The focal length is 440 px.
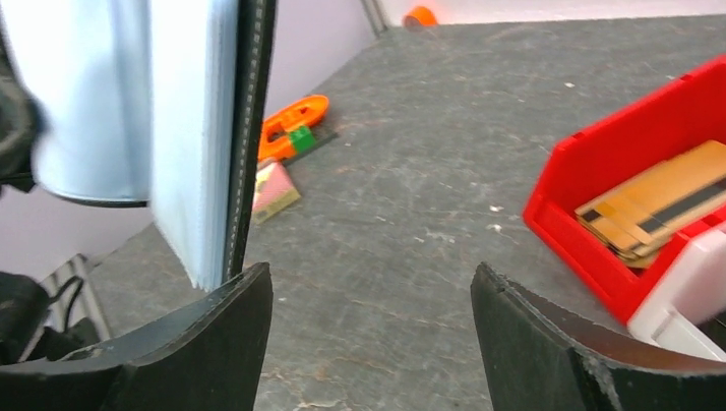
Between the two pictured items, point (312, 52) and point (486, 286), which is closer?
point (486, 286)

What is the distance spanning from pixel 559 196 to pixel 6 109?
1.108 feet

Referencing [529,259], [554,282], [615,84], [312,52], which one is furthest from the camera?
[312,52]

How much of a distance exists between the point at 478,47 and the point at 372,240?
0.388 meters

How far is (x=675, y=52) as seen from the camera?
0.463 metres

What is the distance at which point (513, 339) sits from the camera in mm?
100

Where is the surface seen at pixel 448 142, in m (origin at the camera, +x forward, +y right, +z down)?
(0.518, 0.102, -0.073)

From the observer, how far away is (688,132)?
1.095ft

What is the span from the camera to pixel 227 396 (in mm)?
99

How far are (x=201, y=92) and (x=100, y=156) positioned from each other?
0.088 metres

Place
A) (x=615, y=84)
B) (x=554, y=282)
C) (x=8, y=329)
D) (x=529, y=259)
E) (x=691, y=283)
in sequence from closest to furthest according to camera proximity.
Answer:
(x=691, y=283), (x=554, y=282), (x=529, y=259), (x=8, y=329), (x=615, y=84)

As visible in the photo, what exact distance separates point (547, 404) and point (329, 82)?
0.778 metres

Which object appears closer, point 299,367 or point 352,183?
point 299,367

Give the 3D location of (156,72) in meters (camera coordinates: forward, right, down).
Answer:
(0.155, -0.071, -0.046)

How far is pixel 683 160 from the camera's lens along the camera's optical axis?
0.331 meters

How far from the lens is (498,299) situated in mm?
113

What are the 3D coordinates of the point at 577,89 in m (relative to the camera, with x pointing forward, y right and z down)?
(0.489, 0.241, -0.131)

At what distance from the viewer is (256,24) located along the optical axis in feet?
0.354

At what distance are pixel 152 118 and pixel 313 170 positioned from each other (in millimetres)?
438

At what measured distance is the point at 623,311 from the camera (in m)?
0.255

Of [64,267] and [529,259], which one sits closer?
[529,259]

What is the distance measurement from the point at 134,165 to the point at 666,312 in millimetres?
274

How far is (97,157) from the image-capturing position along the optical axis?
0.596 ft
